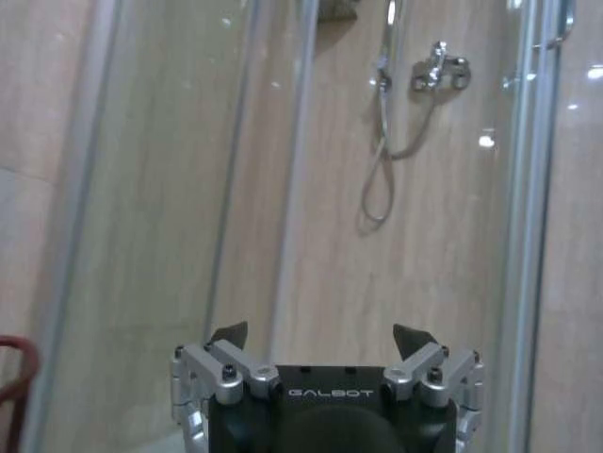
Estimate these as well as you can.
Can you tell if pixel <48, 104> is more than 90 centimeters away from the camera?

nope

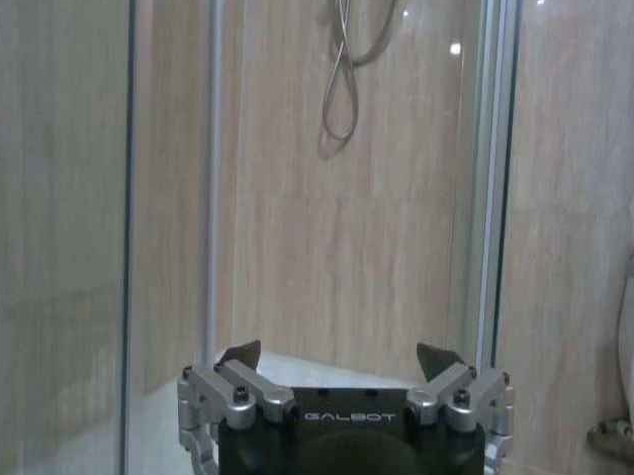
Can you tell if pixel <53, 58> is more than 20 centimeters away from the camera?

yep

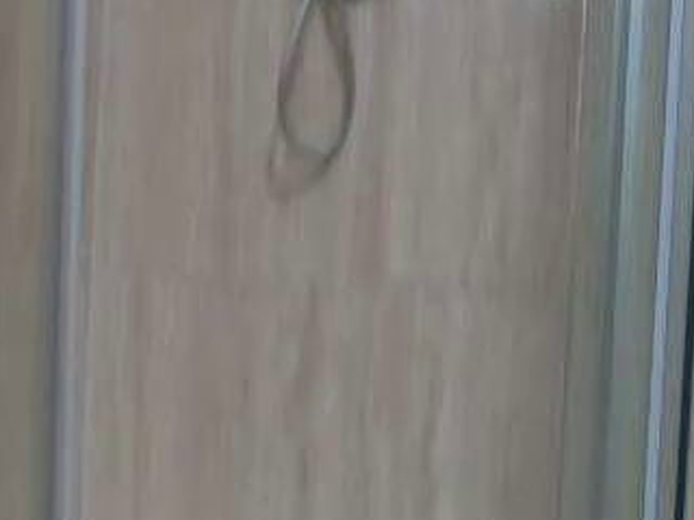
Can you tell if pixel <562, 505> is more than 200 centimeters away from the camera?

nope

